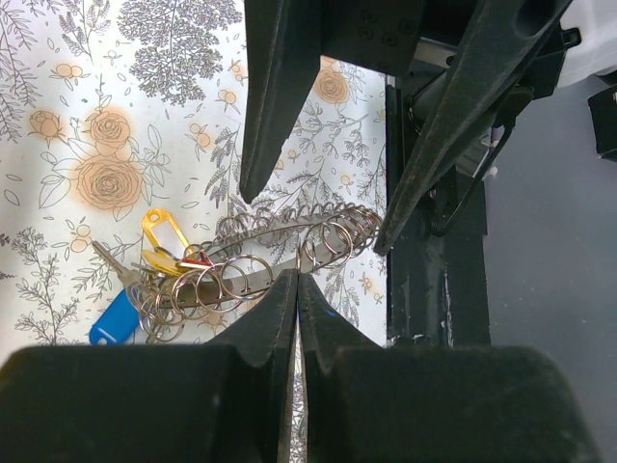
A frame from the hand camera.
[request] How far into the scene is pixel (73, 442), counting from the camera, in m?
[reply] 0.029 m
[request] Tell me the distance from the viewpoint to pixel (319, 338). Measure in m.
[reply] 0.081 m
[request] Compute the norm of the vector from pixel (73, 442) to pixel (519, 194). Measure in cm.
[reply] 50.4 cm
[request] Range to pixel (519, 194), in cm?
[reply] 44.5 cm
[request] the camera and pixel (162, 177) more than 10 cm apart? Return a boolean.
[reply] True
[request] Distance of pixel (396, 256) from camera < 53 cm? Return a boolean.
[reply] True
